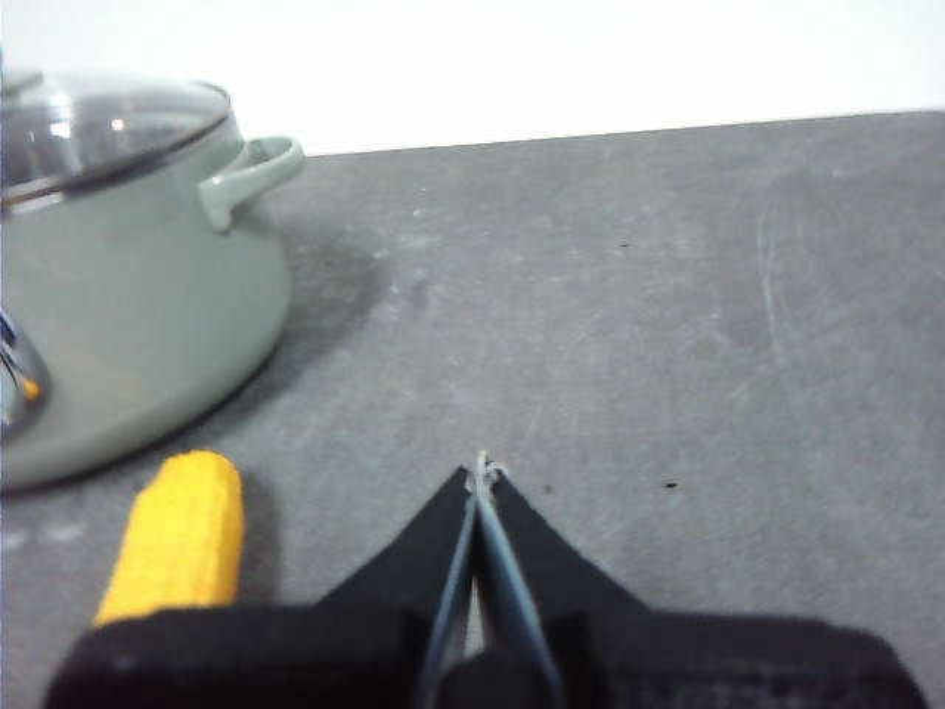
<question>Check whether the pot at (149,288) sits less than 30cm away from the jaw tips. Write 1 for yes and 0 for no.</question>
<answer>1</answer>
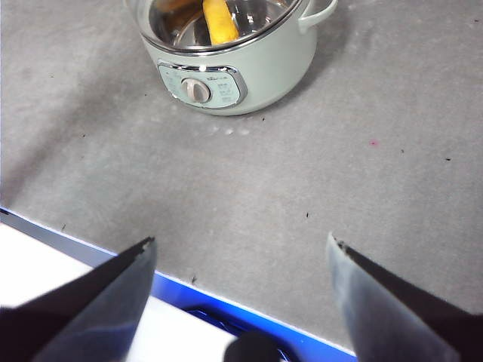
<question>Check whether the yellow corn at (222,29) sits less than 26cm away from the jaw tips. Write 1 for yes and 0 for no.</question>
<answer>0</answer>
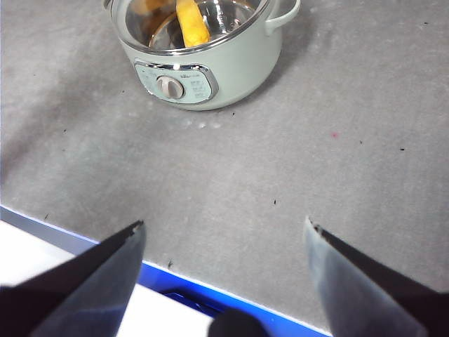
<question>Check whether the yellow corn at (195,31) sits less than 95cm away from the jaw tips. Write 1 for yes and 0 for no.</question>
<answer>1</answer>
